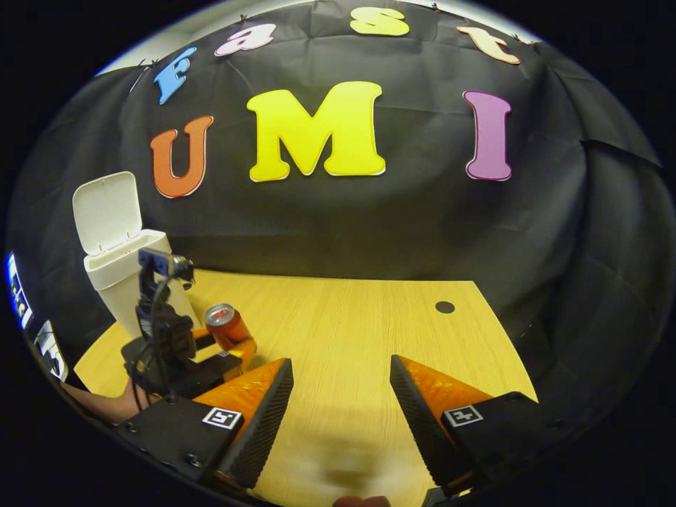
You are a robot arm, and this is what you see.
**what depth is the can near x=225, y=325 at
In centimeters, please. Number only.**
28.9

**I'd like the distance from the camera to the desktop near x=348, y=331. In centimeters, please. Number only.**
50.0

**From this vantage point, how far off is the spot at x=238, y=206, in centimeters? Number only.**
61.8

**The spot at x=403, y=213 and the spot at x=356, y=413: which is further from the camera?**
spot at x=403, y=213

**How far is the spot at x=255, y=305 from me, looking through this camera, in centimeters? Number only.**
59.5

**Checking: how far is the spot at x=386, y=206 from my camera right now, in centimeters? Number only.**
56.5

